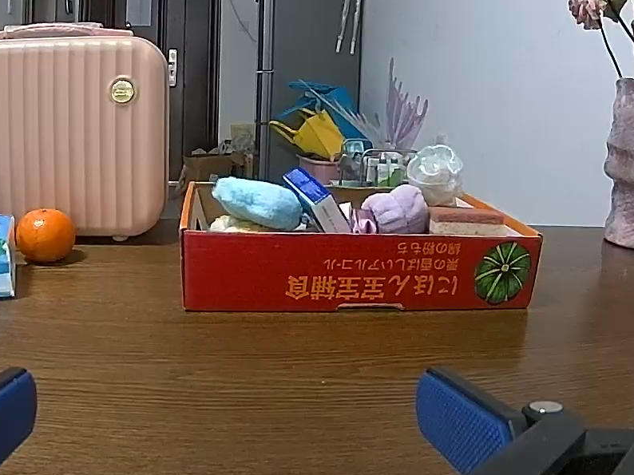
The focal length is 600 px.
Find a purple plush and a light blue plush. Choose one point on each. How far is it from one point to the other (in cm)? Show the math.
Purple plush: pixel (402, 208), depth: about 56.0 cm
Light blue plush: pixel (269, 205), depth: about 52.4 cm
Offset in the image plane: about 13.1 cm
Depth offset = 56.0 - 52.4 = 3.6 cm
Total distance = sqrt(offset in the image plane^2 + depth offset^2) = sqrt(13.1^2 + 3.6^2) = 13.6 cm
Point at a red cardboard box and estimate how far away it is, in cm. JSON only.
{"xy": [229, 270], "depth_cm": 49.1}
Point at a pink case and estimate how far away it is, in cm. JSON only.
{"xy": [33, 122], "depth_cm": 64.3}
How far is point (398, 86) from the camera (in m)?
2.557
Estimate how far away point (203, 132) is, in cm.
501.4
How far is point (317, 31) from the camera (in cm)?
312.9
